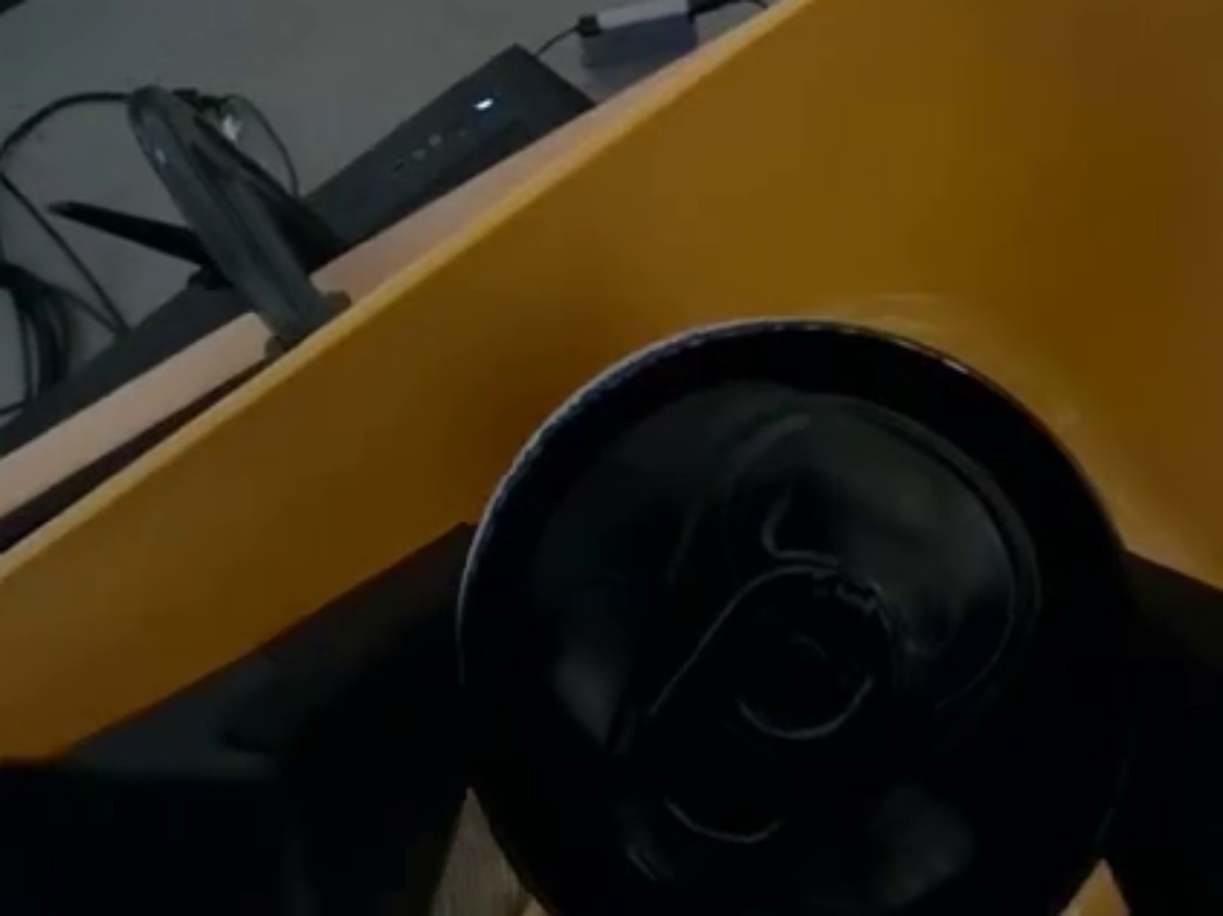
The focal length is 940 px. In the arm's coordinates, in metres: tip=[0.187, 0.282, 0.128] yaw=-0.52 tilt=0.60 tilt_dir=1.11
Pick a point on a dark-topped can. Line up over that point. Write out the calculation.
Dark-topped can: at (795, 633)
Where the gripper would land: (745, 566)
Error right in the picture ≈ 0.004 m
Error up in the picture ≈ -0.008 m
Picture right, in the arm's axes = (cos(yaw), sin(yaw)) = (cos(-0.52), sin(-0.52)) = (0.868, -0.497)
Picture up, in the arm's axes = (-sin(yaw), cos(yaw)) = (0.497, 0.868)
Move = error right · picture right + error up · picture up = 0.004 · (0.868, -0.497) + (-0.008) · (0.497, 0.868) = (-0.001, -0.009) m
Goal = tip + move = (0.187, 0.282) + (-0.001, -0.009) = (0.186, 0.273) m
Length of the move = √((-0.001)² + (-0.009)²) = 0.009 m
Already lined up (within 0.02 m)? 0.009 < 0.02, so yes
